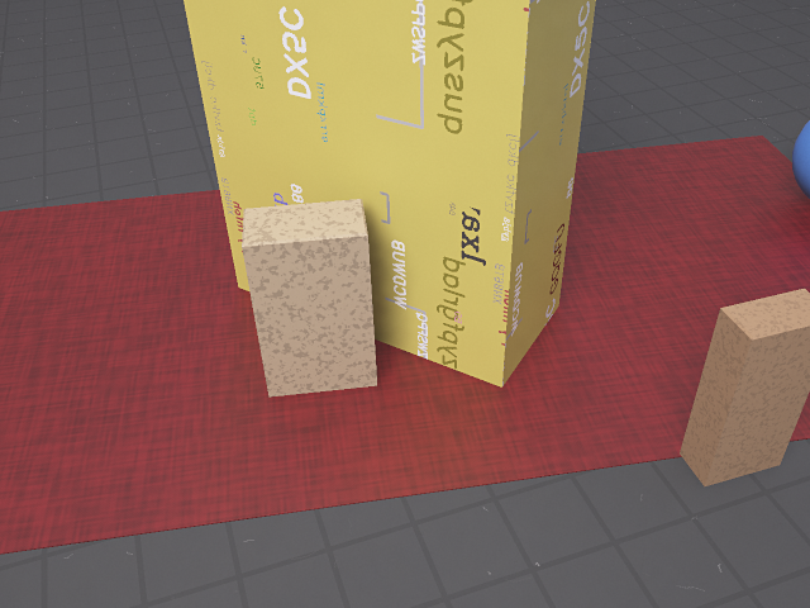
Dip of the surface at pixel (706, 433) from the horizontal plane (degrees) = 90 degrees
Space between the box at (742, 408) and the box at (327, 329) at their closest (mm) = 119 millimeters
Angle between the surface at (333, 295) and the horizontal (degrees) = 90 degrees
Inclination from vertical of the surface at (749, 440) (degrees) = 0 degrees
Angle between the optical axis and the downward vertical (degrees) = 51 degrees
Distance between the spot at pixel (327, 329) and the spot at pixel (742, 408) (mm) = 149 millimeters
